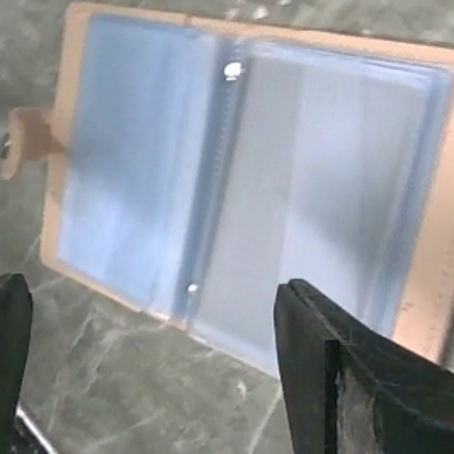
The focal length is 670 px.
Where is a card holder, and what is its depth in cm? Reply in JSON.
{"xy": [230, 158], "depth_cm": 21.3}
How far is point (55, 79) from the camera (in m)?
0.265
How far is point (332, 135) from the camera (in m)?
0.191
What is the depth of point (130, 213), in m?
0.240
